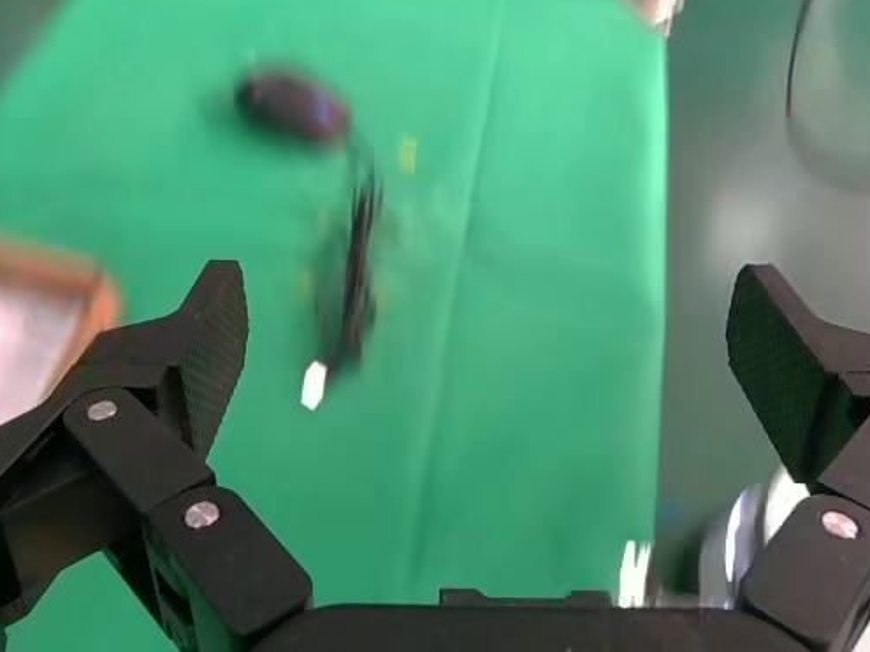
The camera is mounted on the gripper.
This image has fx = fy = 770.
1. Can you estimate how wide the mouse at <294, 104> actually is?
5.2 cm
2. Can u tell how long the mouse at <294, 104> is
10.0 cm
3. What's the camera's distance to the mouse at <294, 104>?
63.3 cm
